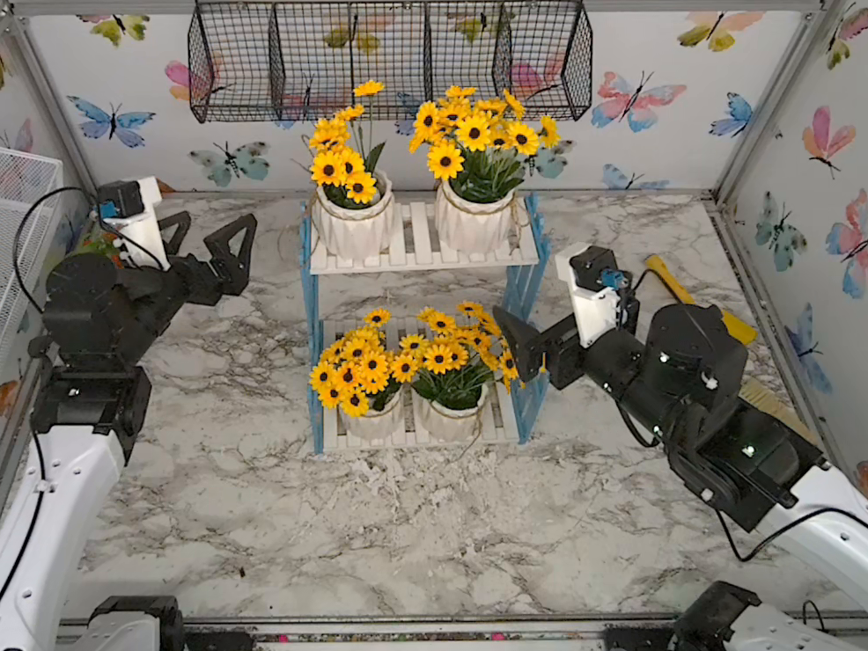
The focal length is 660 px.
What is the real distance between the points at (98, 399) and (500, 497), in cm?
55.0
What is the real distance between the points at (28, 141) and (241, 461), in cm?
62.8
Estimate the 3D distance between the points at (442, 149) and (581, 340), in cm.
24.0
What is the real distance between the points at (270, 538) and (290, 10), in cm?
72.0
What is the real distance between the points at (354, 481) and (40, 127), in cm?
76.0
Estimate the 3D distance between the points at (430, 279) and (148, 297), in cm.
57.2
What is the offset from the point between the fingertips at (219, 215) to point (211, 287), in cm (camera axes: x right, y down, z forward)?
0.8, 7.6, -6.8
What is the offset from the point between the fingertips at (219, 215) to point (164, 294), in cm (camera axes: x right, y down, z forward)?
-3.3, 8.2, -8.9
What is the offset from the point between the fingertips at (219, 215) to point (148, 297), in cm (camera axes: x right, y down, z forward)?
-4.4, 8.4, -10.0
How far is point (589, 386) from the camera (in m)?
0.989
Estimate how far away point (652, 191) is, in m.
1.267
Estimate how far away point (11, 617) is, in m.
0.417
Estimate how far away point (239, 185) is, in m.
1.248
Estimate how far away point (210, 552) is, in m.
0.839
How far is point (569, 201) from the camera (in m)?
1.231
